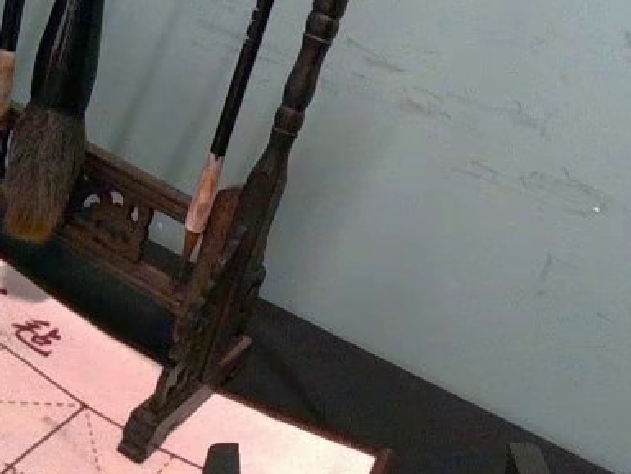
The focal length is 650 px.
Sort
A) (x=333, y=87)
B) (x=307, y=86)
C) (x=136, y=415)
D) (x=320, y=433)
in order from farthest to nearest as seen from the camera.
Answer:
(x=333, y=87)
(x=320, y=433)
(x=136, y=415)
(x=307, y=86)

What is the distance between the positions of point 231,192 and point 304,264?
0.153 m

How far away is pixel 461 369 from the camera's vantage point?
0.420 m

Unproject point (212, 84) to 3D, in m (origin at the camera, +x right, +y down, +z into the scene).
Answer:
(-0.067, -0.099, 0.427)

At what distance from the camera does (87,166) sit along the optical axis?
0.318m

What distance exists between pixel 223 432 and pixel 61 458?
77 mm

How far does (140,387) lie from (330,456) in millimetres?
105

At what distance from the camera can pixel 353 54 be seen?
0.389m

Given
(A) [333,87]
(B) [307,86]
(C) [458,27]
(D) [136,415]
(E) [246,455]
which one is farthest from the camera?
(A) [333,87]

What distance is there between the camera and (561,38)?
1.151 ft

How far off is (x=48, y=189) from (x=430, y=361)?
25.6 centimetres

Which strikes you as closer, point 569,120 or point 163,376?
point 163,376

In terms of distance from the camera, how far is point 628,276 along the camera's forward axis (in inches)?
14.67

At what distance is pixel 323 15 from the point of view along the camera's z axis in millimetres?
255

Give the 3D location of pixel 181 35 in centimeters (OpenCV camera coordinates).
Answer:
(-8.6, -13.0, 42.5)

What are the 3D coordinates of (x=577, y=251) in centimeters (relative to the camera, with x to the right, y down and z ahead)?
(15.6, 0.9, 37.8)

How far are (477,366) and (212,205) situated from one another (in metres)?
0.220

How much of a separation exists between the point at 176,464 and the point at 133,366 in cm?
6.9

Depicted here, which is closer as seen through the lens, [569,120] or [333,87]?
[569,120]

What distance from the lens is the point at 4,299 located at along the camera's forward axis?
0.349 metres

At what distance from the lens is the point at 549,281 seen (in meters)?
0.388

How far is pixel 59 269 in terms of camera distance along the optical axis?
39.8 cm
